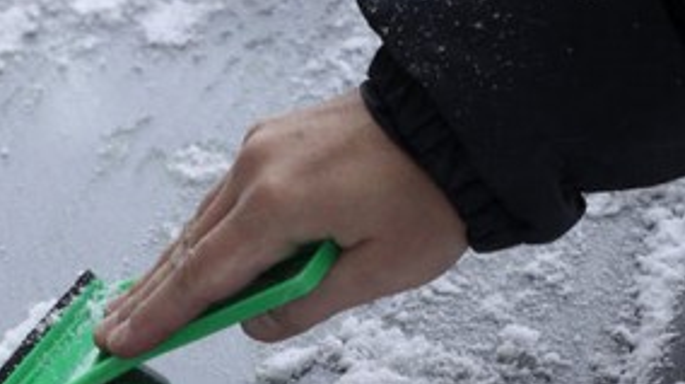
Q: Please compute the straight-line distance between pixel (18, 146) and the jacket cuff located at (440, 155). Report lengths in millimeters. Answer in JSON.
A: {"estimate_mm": 265}
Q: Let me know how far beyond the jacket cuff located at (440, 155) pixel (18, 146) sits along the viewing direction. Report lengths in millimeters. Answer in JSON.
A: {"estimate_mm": 194}
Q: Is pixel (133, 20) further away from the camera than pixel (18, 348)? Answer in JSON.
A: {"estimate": true}
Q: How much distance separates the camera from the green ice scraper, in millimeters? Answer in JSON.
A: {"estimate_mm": 1167}
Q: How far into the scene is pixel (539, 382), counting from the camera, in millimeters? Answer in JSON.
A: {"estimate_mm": 1158}
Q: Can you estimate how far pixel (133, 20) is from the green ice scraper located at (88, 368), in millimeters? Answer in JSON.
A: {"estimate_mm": 282}
